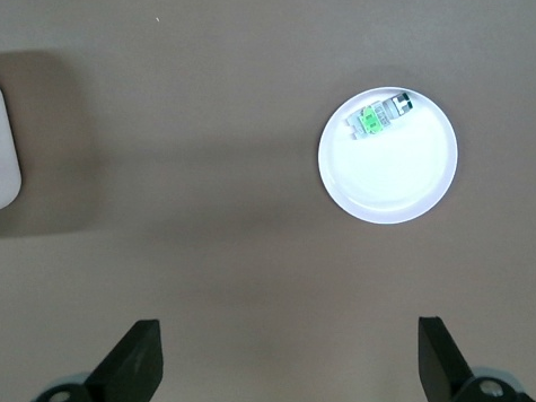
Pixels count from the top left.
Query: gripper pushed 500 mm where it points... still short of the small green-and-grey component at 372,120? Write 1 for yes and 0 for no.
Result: 0
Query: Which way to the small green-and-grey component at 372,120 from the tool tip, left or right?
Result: right
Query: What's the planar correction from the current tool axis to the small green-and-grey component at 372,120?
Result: right 84 mm, up 74 mm
